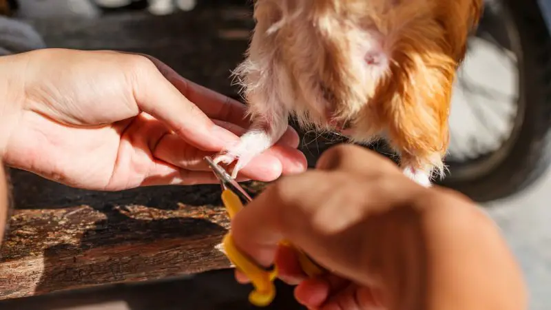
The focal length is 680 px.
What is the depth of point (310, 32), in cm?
40.5
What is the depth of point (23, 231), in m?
0.451
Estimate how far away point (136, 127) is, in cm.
45.9
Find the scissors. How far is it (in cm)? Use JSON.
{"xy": [242, 260], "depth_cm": 35.1}
